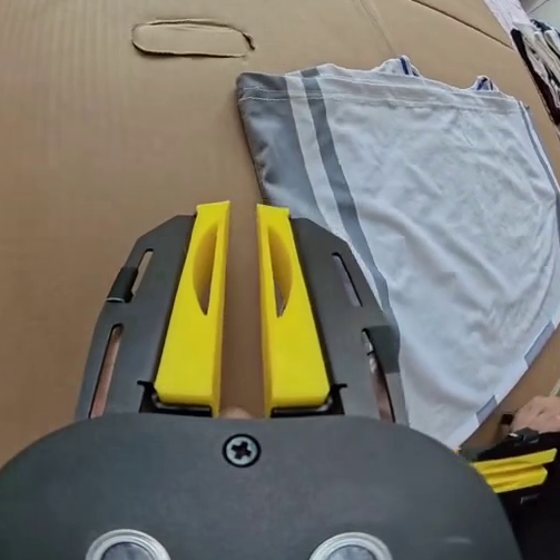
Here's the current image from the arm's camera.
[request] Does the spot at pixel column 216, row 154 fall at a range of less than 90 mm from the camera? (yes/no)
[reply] No
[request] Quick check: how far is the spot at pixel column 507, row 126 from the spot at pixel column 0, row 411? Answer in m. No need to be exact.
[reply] 0.72 m
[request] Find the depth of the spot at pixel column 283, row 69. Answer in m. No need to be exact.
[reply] 0.25 m
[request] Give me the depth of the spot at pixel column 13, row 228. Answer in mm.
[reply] 155 mm
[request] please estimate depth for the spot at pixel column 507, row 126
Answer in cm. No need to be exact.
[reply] 42 cm
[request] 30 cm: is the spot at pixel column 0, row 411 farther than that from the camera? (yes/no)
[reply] No
